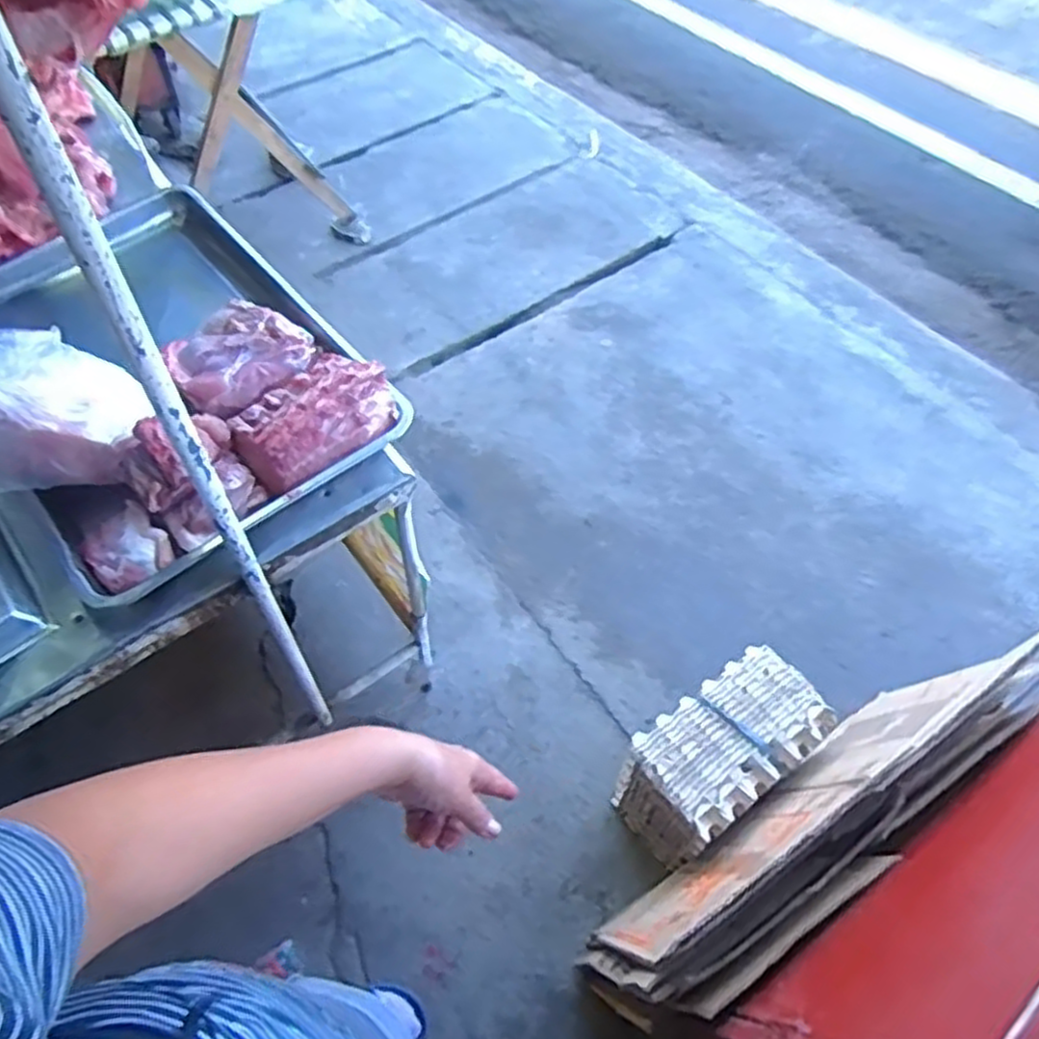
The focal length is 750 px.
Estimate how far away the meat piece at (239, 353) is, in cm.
90.5
